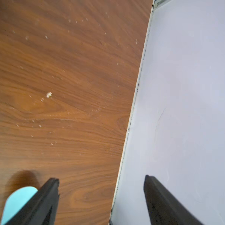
**how far is the aqua shovel near (18, 202) off the gripper centerline, left or right? A rough figure will do.**
left by 13 centimeters

**Along the approach direction, how far is the aqua shovel near (18, 202) past the fingertips? A rough figure will do.**
approximately 6 centimeters

**Quick one: in the hand's frame, is the aqua shovel near (18, 202) up or down from the tool line, and how far? A rough figure will do.**
down by 12 centimeters

